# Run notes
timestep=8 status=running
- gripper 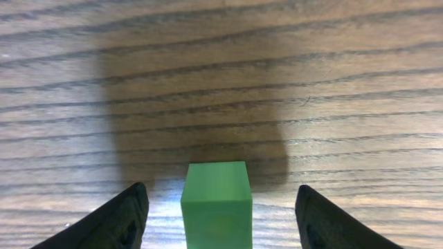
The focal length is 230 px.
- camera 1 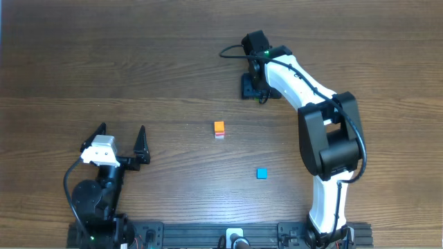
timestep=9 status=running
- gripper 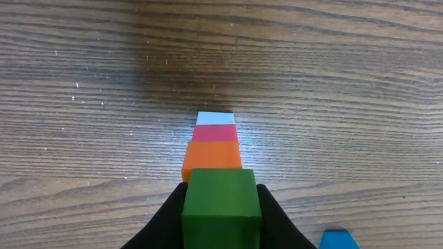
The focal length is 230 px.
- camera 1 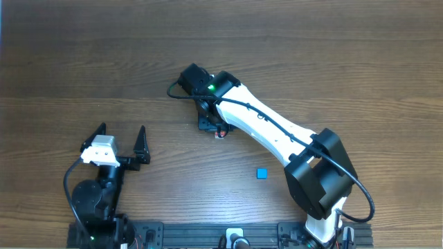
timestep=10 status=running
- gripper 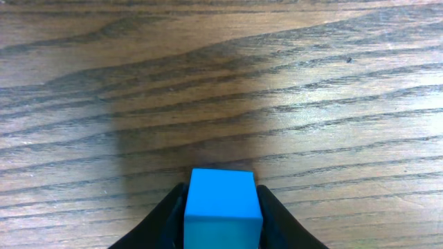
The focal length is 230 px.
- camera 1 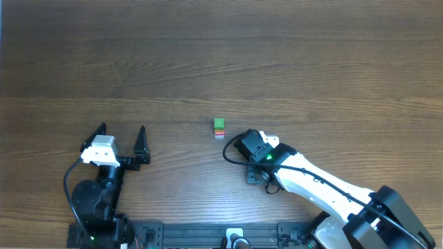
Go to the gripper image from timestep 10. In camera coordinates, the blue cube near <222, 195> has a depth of 8.2 cm.
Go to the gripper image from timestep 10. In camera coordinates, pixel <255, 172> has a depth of 9.6 cm.
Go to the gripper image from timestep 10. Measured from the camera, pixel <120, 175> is 9.6 cm away.
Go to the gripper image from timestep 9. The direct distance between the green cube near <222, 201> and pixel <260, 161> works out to 11.0 cm.
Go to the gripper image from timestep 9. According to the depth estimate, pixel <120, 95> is 16.2 cm from the camera.
